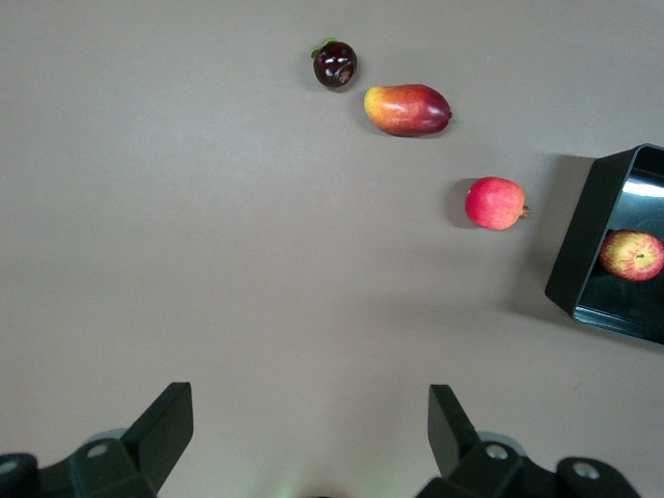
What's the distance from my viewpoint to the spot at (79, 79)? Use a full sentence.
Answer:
The distance between the lens and the spot at (79, 79) is 61.5 cm.
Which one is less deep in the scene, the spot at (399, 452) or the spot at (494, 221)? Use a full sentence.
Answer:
The spot at (399, 452) and the spot at (494, 221) differ in depth, and the closer of them is the spot at (494, 221).
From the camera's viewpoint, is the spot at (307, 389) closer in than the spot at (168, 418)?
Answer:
no
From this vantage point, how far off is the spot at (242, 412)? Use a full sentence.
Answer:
The camera is separated from the spot at (242, 412) by 69.5 cm.
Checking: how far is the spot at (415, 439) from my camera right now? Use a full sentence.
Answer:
The image puts the spot at (415, 439) at a depth of 68.8 cm.
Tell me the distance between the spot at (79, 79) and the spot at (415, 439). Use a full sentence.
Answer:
The real-world distance between the spot at (79, 79) and the spot at (415, 439) is approximately 79.7 cm.
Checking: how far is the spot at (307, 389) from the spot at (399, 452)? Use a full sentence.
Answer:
The spot at (399, 452) lies at a distance from the spot at (307, 389) of about 19.6 cm.
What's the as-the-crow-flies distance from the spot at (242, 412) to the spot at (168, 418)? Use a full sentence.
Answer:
The actual distance between the spot at (242, 412) and the spot at (168, 418) is close to 61.7 cm.
